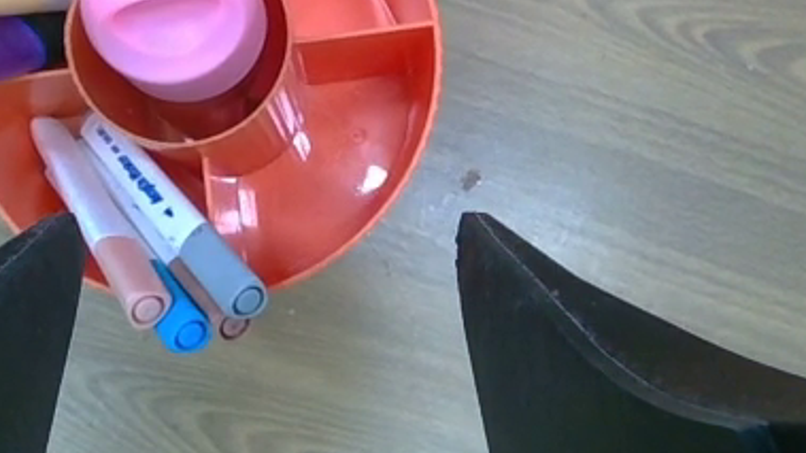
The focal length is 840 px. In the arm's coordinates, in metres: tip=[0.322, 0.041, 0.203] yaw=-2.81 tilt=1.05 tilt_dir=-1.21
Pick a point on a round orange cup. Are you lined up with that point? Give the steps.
Round orange cup: pixel (296, 162)
Going straight down, the gripper lands at: (306, 254)
Gap right in the image ≈ -0.003 m
Gap up in the image ≈ 0.036 m
Image right, in the arm's axes = (cos(yaw), sin(yaw)) = (cos(-2.81), sin(-2.81)) = (-0.946, -0.326)
Image up, in the arm's axes = (-sin(yaw), cos(yaw)) = (0.326, -0.946)
Move = gap right * image right + gap up * image up = -0.003 * (-0.946, -0.326) + 0.036 * (0.326, -0.946) = (0.015, -0.033) m
Goal = tip + move = (0.322, 0.041) + (0.015, -0.033) = (0.337, 0.008) m
Length of the move = sqrt(0.015^2 + (-0.033)^2) = 0.036 m
Lined up (within 0.02 m)? 0.036 >= 0.02, so no
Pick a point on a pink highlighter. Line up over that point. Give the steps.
Pink highlighter: pixel (173, 7)
Going straight down, the gripper lands at: (306, 254)
Gap right in the image ≈ -0.024 m
Gap up in the image ≈ 0.051 m
Image right, in the arm's axes = (cos(yaw), sin(yaw)) = (cos(-2.81), sin(-2.81)) = (-0.946, -0.326)
Image up, in the arm's axes = (-sin(yaw), cos(yaw)) = (0.326, -0.946)
Move = gap right * image right + gap up * image up = -0.024 * (-0.946, -0.326) + 0.051 * (0.326, -0.946) = (0.039, -0.040) m
Goal = tip + move = (0.322, 0.041) + (0.039, -0.040) = (0.361, 0.001) m
Length of the move = sqrt(0.039^2 + (-0.040)^2) = 0.056 m
Lined up to begin with (within 0.02 m)? 0.056 >= 0.02, so no
